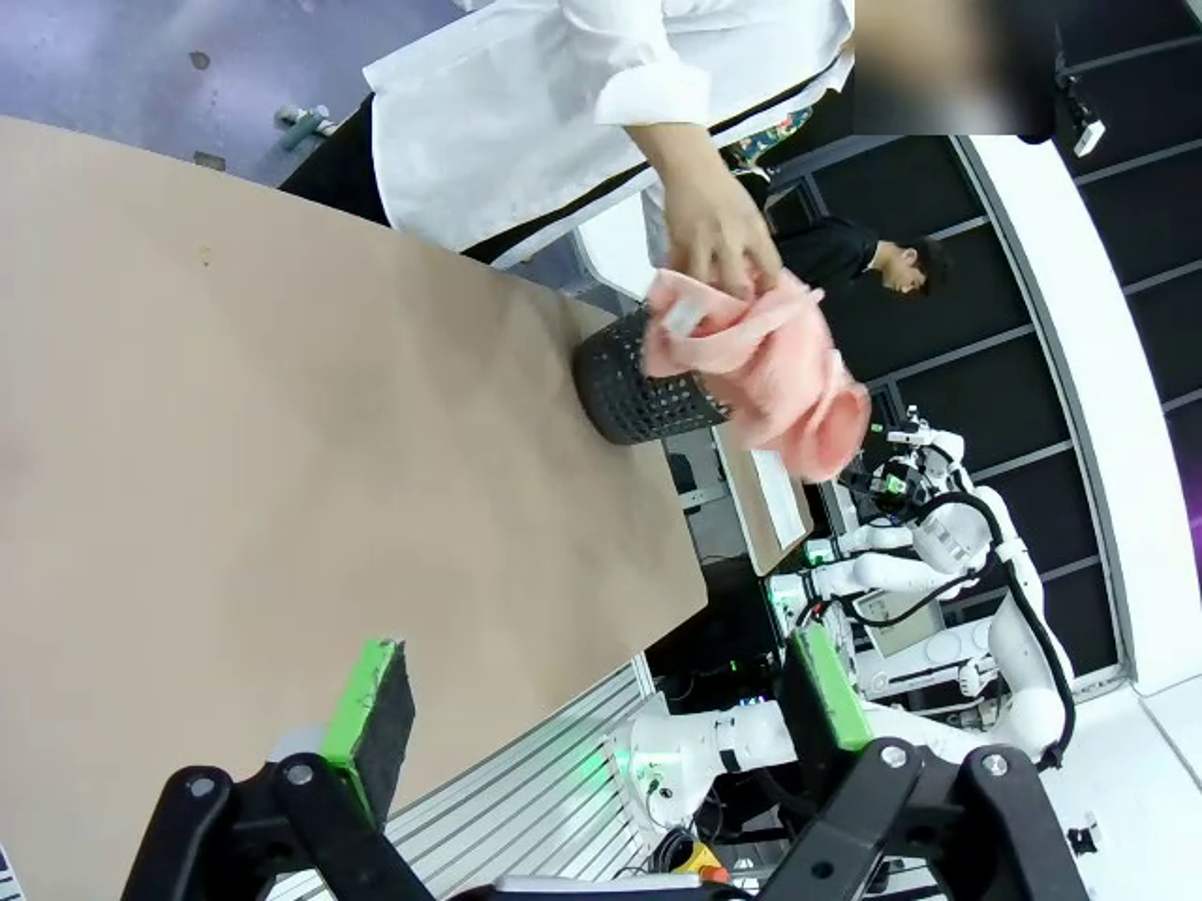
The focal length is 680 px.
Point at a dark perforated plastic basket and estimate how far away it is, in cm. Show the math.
Position in the image: (631, 408)
Endpoints: (595, 334), (671, 434)
Apparent size = √((671 - 595)² + (434 - 334)²) = 126 px
Real size ≈ 19.7 cm
Distance from the camera = focal length × real size / apparent size = 680 × 19.7 / 126 = 106.3 cm
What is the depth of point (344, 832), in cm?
8.5
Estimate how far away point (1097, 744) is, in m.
2.973
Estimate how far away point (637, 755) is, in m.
1.079
